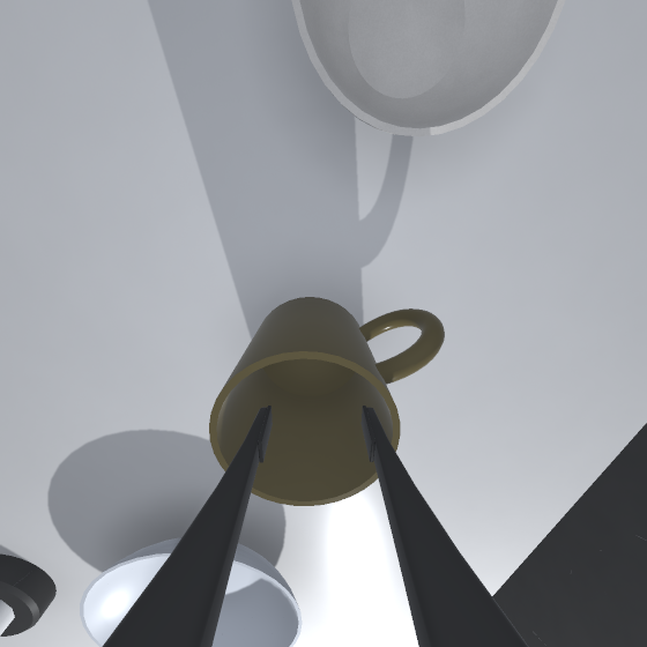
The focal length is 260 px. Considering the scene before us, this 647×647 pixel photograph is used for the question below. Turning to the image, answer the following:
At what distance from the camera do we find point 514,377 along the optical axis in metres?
0.198

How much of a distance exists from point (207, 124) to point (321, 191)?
0.069 m

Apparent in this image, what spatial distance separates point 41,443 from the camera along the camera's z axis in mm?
207

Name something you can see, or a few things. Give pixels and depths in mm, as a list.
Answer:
- mug (317, 398): 192 mm
- bowl (423, 56): 132 mm

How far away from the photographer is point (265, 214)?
0.157 meters

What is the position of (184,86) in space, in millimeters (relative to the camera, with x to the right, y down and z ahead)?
(-72, -123, 137)

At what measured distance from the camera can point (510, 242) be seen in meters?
0.166

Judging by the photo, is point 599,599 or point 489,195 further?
point 599,599

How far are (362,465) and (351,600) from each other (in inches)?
11.03

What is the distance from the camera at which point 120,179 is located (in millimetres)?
150

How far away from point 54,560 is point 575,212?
1.680ft

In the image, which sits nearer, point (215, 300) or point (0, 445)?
point (215, 300)

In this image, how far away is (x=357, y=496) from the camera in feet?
0.767

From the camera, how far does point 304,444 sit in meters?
0.150

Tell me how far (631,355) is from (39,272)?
16.05 inches

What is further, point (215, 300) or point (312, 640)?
point (312, 640)

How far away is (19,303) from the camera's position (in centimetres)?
17.1

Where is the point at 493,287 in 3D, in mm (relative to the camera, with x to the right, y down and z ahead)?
(113, -24, 175)
